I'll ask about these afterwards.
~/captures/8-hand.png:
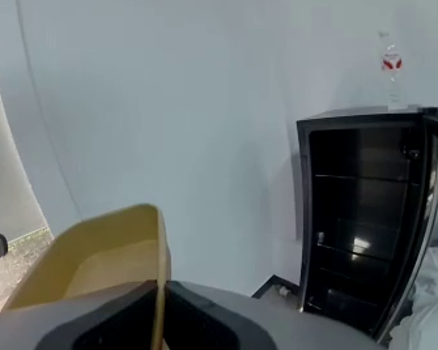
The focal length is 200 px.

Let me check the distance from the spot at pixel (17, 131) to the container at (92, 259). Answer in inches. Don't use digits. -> Eighteen inches.
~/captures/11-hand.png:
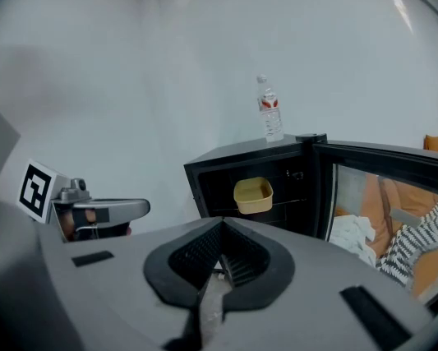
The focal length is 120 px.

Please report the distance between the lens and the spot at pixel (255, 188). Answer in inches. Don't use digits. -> Eighteen inches.
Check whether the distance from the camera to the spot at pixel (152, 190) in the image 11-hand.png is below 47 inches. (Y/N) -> Y.
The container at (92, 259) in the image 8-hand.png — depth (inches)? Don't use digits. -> Six inches.
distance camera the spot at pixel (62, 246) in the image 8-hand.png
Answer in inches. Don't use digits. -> Six inches.
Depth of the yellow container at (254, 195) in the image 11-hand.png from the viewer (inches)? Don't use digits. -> Seventeen inches.
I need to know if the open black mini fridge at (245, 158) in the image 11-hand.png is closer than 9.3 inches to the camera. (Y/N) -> N.
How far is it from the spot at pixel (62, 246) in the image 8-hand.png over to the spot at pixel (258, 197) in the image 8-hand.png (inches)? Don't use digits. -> Thirty-eight inches.
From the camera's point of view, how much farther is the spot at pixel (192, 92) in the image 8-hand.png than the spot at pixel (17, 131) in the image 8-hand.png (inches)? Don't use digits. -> Sixteen inches.
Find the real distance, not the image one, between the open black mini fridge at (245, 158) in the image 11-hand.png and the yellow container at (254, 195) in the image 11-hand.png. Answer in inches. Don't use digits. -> Seven inches.
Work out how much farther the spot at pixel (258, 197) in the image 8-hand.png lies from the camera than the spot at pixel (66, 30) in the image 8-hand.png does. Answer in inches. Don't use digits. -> Twenty-five inches.
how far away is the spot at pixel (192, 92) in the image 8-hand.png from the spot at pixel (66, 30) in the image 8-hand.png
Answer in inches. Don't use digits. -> Nineteen inches.
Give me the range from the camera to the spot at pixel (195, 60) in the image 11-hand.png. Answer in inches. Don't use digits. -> Twenty inches.
